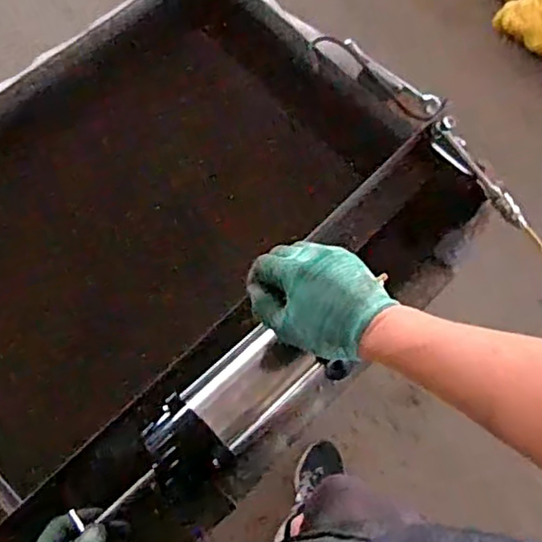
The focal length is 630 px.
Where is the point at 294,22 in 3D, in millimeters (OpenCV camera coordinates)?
(30, -349, 917)

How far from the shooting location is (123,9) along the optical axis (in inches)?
36.49

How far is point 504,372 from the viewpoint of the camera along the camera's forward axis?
0.464m

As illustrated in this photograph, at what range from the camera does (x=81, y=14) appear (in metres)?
1.905

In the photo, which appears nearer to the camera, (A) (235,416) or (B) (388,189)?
(A) (235,416)

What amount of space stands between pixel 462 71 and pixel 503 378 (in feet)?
5.934

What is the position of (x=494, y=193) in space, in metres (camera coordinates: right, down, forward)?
(0.282, -0.097, 0.842)

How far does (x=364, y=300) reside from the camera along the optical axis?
551 millimetres

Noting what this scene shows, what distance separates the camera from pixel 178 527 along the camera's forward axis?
2.034 ft

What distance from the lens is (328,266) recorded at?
0.561 meters

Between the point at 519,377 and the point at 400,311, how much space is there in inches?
4.41

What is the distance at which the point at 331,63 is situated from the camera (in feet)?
3.039

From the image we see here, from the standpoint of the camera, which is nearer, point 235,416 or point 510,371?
point 510,371

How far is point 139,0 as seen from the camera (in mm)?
934

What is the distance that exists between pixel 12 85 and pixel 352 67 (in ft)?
1.537

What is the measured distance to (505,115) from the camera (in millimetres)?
2072

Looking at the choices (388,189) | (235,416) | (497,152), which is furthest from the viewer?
(497,152)

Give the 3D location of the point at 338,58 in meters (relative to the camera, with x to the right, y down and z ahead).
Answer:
(0.090, -0.292, 0.901)

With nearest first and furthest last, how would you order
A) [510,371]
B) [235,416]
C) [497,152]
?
[510,371]
[235,416]
[497,152]

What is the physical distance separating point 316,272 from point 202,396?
0.572ft

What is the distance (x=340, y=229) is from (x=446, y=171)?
159 mm

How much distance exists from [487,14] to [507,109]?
287mm
